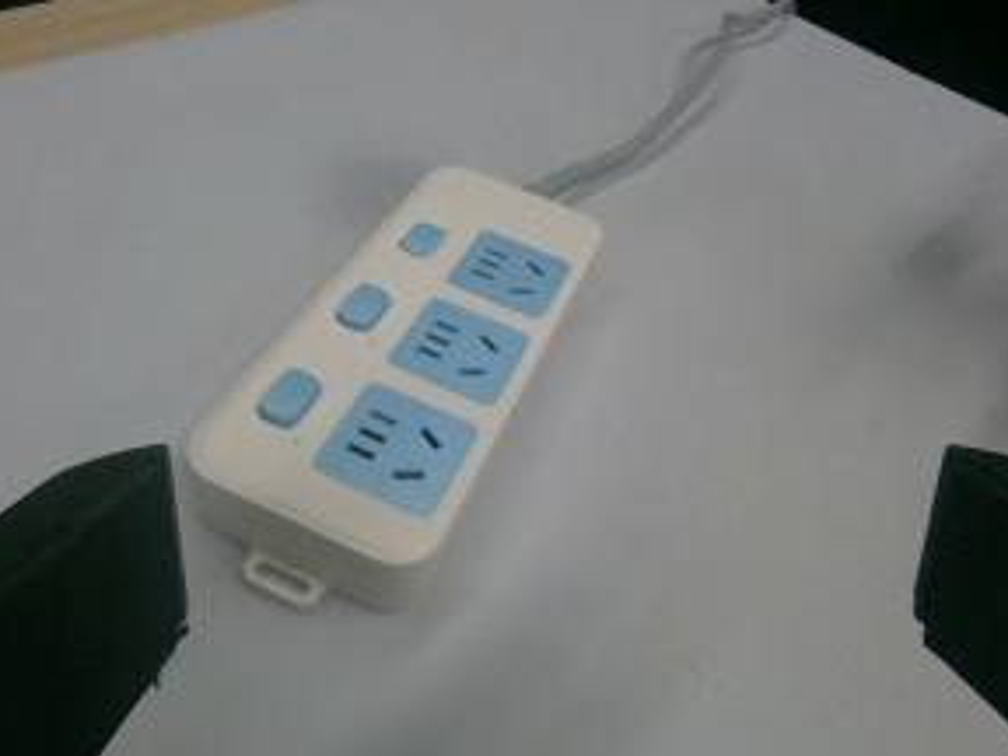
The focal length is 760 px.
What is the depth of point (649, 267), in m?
0.320
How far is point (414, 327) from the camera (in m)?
0.233
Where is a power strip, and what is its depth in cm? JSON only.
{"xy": [341, 446], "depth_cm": 20.1}
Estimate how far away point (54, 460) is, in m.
0.218
